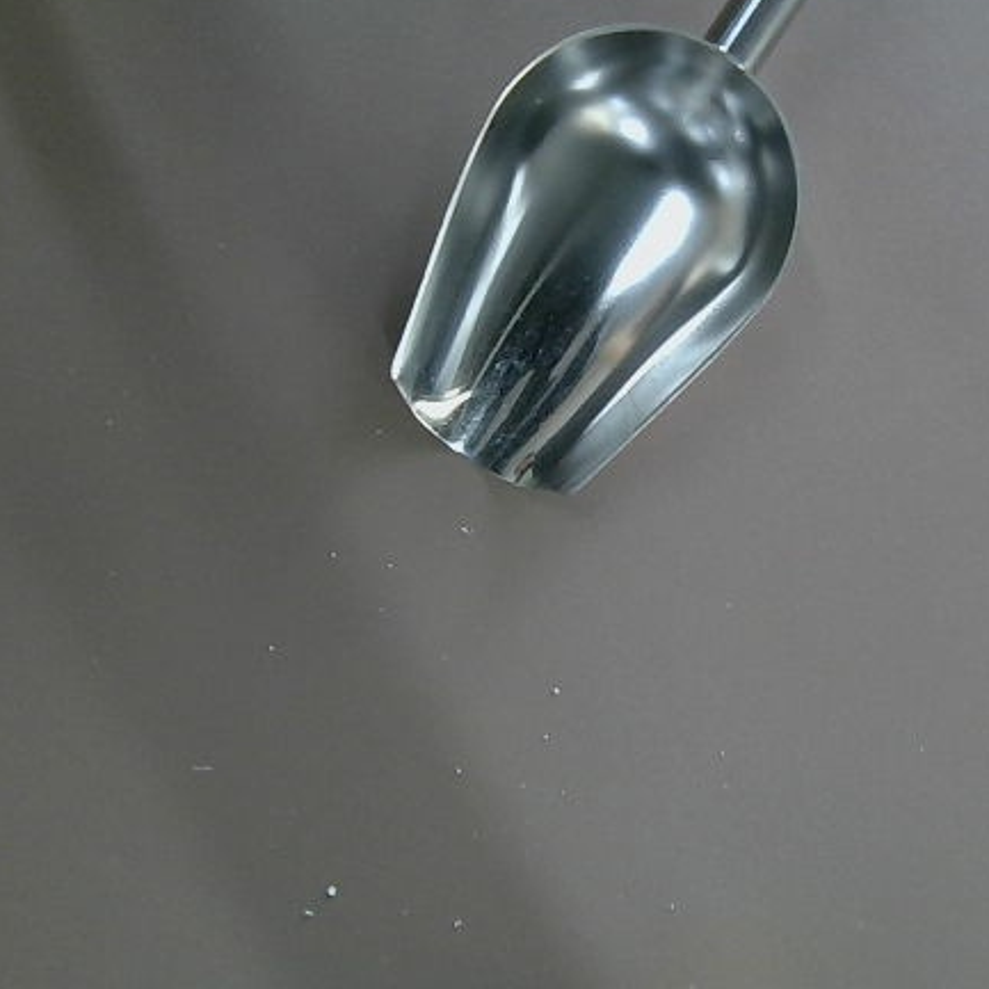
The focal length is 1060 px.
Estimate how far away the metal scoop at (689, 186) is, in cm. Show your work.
Real size ≈ 9.2 cm
Opposite edges: (500, 100), (791, 233)
Size in pixels = √((791 − 500)² + (233 − 100)²) = 320 px
Distance from the camera = focal length × real size ÷ size in pixels = 1060 × 9.2 ÷ 320 = 30.5 cm
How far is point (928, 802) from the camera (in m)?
0.368
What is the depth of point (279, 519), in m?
0.347
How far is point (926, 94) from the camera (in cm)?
34.9
